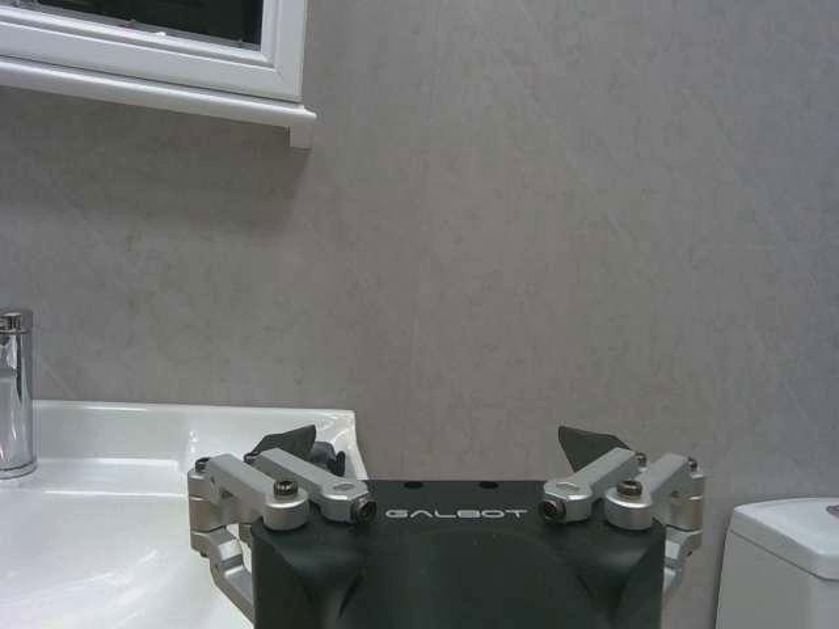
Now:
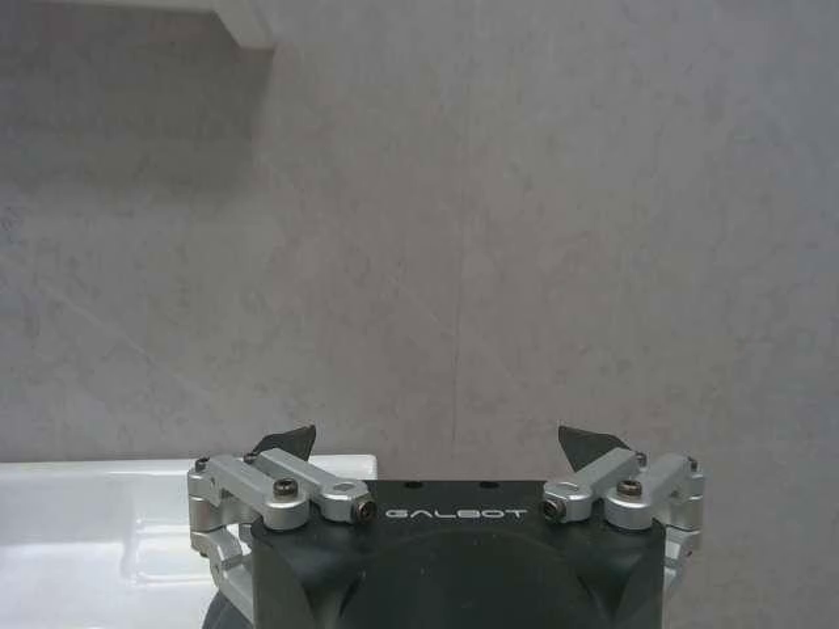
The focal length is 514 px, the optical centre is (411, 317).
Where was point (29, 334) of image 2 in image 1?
[130, 312]
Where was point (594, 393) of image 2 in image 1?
[501, 379]
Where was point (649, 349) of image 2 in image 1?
[537, 351]
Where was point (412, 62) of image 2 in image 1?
[391, 163]
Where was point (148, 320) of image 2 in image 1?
[211, 308]
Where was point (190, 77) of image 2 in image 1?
[258, 161]
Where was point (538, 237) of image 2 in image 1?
[465, 273]
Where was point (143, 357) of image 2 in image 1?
[203, 333]
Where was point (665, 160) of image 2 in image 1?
[543, 231]
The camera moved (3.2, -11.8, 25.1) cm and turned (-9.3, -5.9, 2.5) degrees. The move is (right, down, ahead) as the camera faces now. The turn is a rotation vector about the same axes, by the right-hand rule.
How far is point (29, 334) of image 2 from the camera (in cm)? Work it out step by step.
In image 1: (130, 312)
Lens distortion: small
Corrected for the turn = (130, 312) rotated by (9.3, 5.9, -2.5) degrees = (191, 241)
Shift in x = 191 - 29 = 162 px
Pixels from centre = 191 - 411 = -220 px
Depth = (focal length * move right - pixels from centre * move ahead) / shift = (514 * 3.2 - (-220) * 25.1) / 162 = (1644.8 - (-5522)) / 162 = 7166.8 / 162 = 44.2 cm
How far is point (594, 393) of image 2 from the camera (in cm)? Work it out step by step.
In image 1: (501, 379)
Lens distortion: small
Corrected for the turn = (501, 379) rotated by (9.3, 5.9, -2.5) degrees = (557, 290)
Shift in y = 290 - 393 = -103 px
Pixels from centre = 290 - 317 = -27 px
Depth = (focal length * move down - pixels from centre * move ahead) / shift = (514 * (-11.8) - (-27) * 25.1) / (-103) = (-6065.2 - (-677.7)) / (-103) = -5387.5 / (-103) = 52.3 cm
